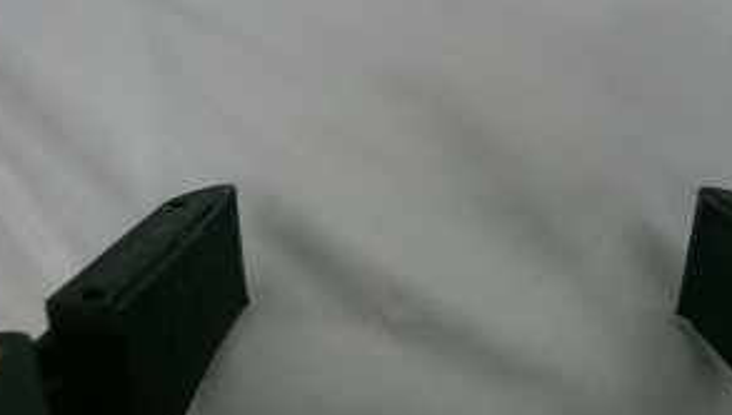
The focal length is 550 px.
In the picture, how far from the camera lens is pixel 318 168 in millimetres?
166

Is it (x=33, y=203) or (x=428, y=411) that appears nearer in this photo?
(x=428, y=411)

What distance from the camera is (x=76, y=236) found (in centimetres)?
16.9

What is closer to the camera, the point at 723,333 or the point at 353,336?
the point at 723,333

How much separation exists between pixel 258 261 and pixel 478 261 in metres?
0.06

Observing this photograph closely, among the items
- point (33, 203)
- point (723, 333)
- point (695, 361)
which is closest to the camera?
point (723, 333)

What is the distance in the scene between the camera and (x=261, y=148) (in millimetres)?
170

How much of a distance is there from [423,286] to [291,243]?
0.132 feet

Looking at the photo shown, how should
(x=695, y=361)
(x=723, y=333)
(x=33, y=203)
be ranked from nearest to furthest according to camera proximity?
(x=723, y=333)
(x=695, y=361)
(x=33, y=203)

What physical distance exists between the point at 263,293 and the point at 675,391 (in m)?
0.11

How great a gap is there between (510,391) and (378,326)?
0.04 metres

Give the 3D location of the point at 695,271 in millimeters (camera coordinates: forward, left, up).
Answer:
(101, -64, -12)

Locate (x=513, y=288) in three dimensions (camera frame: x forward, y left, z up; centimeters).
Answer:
(14.9, -4.1, -2.2)

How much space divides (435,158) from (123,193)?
96 mm

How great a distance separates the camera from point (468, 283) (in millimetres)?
150

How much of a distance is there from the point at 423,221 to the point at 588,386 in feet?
0.20

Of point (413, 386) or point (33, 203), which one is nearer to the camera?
point (413, 386)

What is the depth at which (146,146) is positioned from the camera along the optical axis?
0.576ft

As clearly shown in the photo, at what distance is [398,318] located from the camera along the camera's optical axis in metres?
0.15

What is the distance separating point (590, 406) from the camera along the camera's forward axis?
0.460 ft

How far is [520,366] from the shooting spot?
0.14m

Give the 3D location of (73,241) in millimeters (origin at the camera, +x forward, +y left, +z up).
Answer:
(169, 86, -10)

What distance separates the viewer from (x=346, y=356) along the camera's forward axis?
0.15 meters
